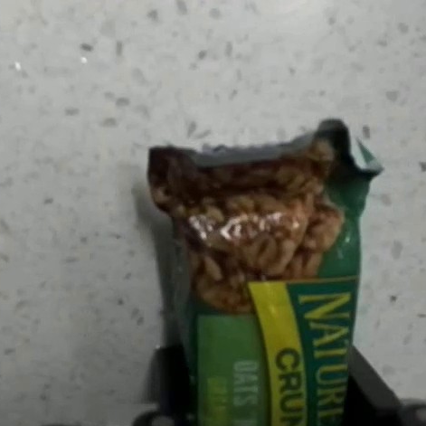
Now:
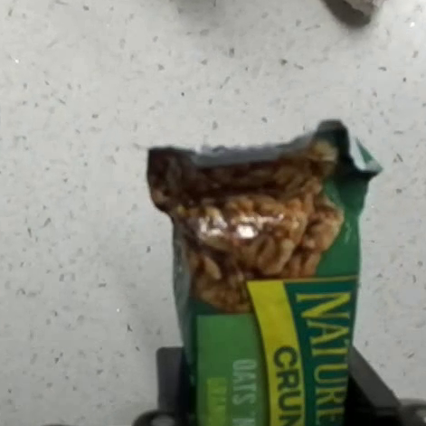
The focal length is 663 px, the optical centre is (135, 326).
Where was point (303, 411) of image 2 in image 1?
moved
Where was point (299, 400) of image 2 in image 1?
moved
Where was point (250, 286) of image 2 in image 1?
moved
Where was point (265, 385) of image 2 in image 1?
moved
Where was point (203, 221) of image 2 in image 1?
moved
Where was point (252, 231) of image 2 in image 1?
moved
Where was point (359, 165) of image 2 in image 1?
moved
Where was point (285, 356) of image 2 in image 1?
moved
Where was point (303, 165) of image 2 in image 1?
moved
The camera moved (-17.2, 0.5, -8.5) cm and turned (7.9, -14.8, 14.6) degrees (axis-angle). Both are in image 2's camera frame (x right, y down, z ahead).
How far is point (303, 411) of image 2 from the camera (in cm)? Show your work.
Match in image 1: it moved, so can't triangulate
Estimated depth ≈ 14.6 cm
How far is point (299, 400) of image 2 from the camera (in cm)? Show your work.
Match in image 1: it moved, so can't triangulate
Estimated depth ≈ 14.6 cm
